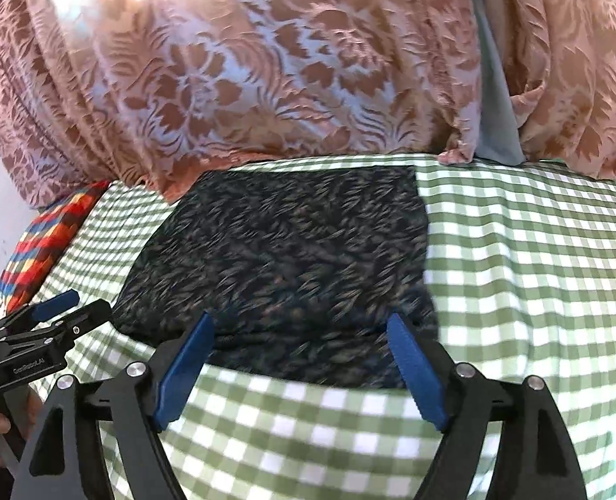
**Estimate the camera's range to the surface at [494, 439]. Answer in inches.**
4.8 in

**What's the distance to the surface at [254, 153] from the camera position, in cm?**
46.4 cm

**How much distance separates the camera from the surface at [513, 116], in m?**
0.225 m

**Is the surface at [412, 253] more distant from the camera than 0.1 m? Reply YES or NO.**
YES

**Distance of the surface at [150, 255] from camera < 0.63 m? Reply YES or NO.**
YES

